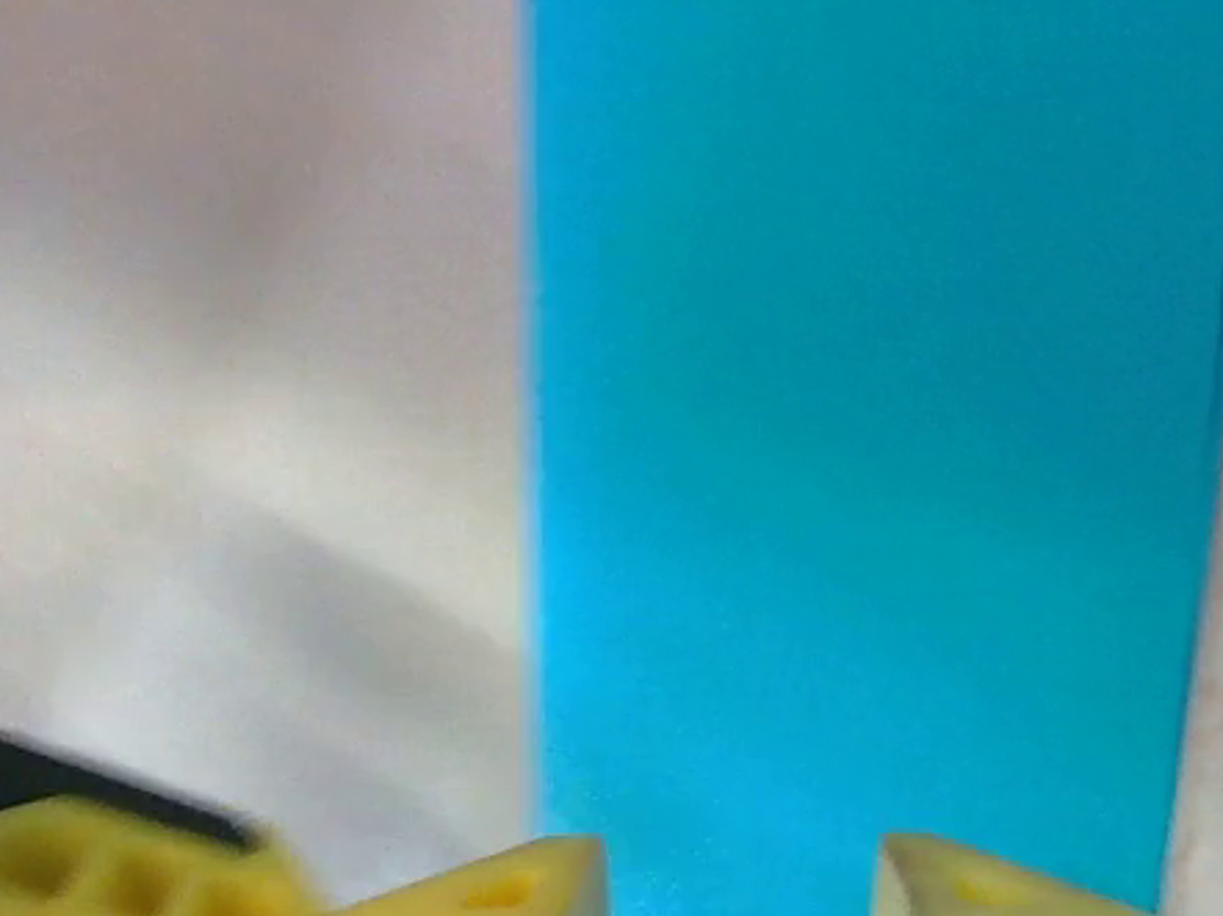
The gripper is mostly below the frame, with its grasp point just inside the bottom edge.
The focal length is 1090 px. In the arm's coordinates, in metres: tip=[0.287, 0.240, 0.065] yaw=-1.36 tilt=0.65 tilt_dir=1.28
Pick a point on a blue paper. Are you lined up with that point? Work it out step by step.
Blue paper: at (903, 112)
Going straight down, the gripper lands at: (973, 709)
Offset right in the image: about -0.011 m
Offset up in the image: about 0.073 m
Image right, in the arm's axes = (cos(yaw), sin(yaw)) = (cos(-1.36), sin(-1.36)) = (0.209, -0.978)
Image up, in the arm's axes = (-sin(yaw), cos(yaw)) = (0.978, 0.209)
Move = offset right * image right + offset up * image up = -0.011 * (0.209, -0.978) + 0.073 * (0.978, 0.209) = (0.069, 0.026) m
Target = tip + move = (0.287, 0.240) + (0.069, 0.026) = (0.356, 0.266) m
Length of the move = sqrt(0.069^2 + 0.026^2) = 0.074 m
Lined up (within 0.02 m)? 0.074 >= 0.02, so no
